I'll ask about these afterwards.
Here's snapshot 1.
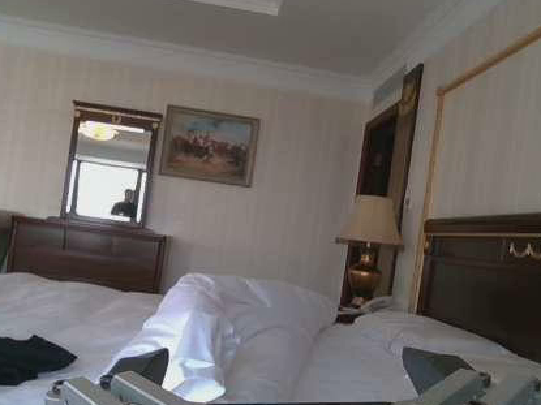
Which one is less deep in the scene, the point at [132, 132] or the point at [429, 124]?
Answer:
point at [429, 124]
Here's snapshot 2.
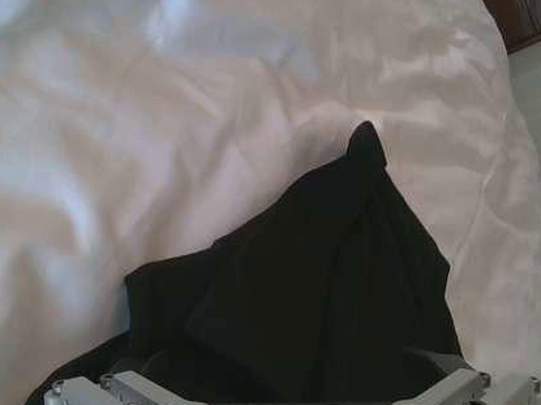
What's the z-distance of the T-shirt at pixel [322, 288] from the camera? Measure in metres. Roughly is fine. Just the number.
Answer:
0.3
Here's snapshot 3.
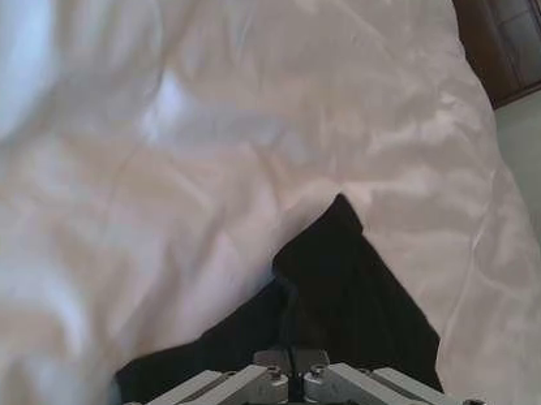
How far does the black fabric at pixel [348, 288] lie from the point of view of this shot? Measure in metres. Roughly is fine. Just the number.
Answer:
0.4
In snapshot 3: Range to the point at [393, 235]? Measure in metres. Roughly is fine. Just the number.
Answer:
0.5
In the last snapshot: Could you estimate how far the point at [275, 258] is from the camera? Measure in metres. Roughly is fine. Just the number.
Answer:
0.3
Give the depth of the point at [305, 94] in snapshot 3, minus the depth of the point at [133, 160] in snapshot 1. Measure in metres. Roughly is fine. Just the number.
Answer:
-3.9
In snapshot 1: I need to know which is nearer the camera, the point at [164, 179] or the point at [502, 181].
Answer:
point at [502, 181]
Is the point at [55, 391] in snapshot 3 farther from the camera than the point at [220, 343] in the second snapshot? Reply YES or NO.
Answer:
NO
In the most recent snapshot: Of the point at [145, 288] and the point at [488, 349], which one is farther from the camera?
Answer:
point at [488, 349]
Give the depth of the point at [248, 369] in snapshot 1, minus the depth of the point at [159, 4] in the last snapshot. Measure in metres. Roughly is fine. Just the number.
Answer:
0.7
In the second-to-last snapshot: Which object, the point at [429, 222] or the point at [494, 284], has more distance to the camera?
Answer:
point at [494, 284]
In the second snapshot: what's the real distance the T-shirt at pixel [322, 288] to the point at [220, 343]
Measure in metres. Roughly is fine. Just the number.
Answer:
0.1
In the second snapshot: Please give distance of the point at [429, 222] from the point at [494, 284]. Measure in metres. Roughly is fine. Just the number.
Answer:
0.2
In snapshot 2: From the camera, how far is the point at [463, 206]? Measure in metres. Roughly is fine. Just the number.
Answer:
0.6
